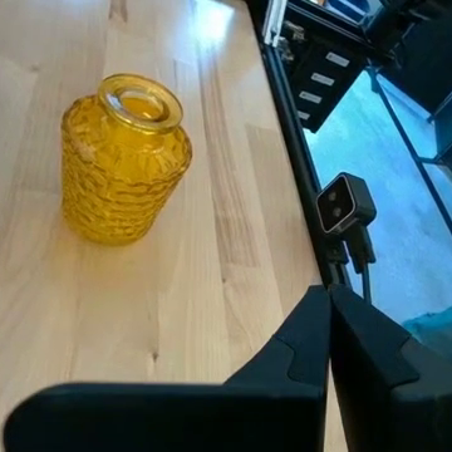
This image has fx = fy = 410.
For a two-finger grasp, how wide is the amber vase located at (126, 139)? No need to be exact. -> 7 centimeters.
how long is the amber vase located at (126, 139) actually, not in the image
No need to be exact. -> 11 centimeters.
